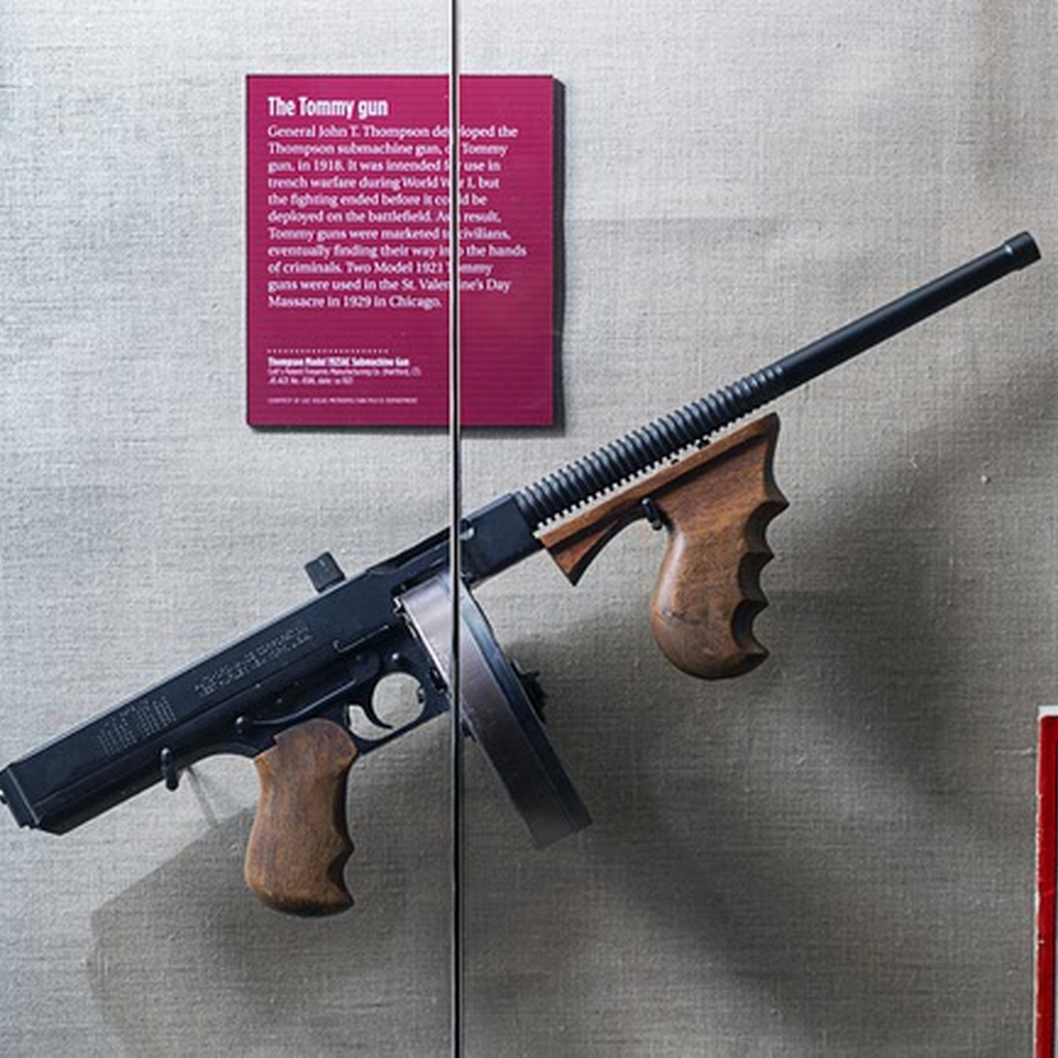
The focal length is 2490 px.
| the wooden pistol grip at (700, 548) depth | 4 feet |
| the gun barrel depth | 4 feet |
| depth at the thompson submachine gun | 4 feet |
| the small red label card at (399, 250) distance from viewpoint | 4 feet |
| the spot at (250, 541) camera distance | 4 feet |
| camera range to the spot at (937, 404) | 4 feet |
